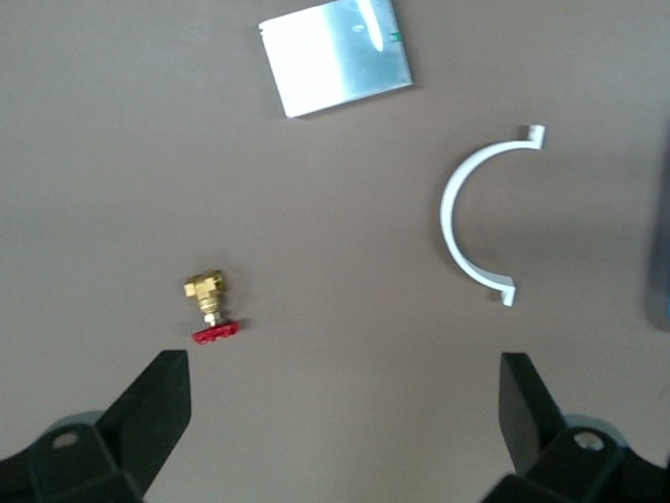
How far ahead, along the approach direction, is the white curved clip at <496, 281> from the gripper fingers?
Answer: ~41 cm
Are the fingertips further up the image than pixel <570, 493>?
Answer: yes
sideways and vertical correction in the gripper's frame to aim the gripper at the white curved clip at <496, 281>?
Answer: right: 14 cm / down: 8 cm
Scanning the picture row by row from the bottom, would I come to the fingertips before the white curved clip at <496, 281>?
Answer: yes
